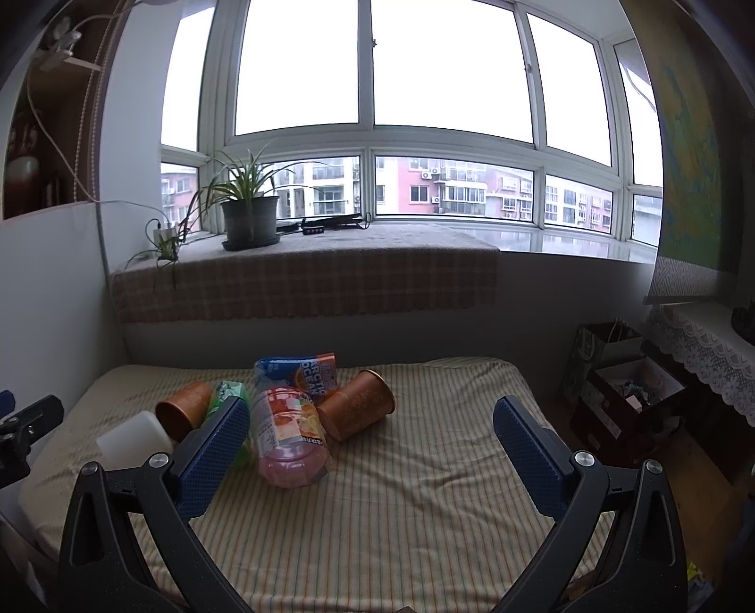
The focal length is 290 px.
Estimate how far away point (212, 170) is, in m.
1.05
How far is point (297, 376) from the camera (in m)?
0.40
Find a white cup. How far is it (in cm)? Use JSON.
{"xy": [140, 437], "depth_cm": 24.1}
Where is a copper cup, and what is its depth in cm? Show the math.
Pixel: (365, 399)
Opposite edges: (343, 386), (367, 426)
Size in pixels = √((367 − 343)² + (426 − 386)²) = 47 px
Physical size ≈ 5.8 cm
Distance from the camera = focal length × physical size ÷ size in pixels = 290 × 5.8 ÷ 47 = 35.8 cm
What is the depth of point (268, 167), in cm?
112.7
